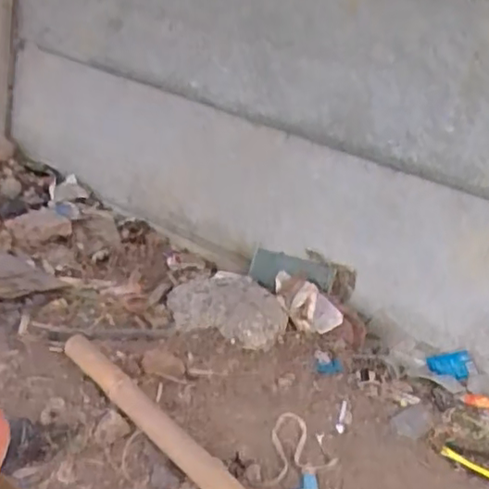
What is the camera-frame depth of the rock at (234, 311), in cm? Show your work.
Opposite edges: (169, 292), (287, 324)
Actual size parallel to the image plane ≈ 28.5 cm
Size in the image = √((287 - 169)² + (324 - 292)²) = 122 px
Focal length ≈ 610 px
Distance = focal length × actual size / size in the image = 610 × 28.5 / 122 = 142.5 cm
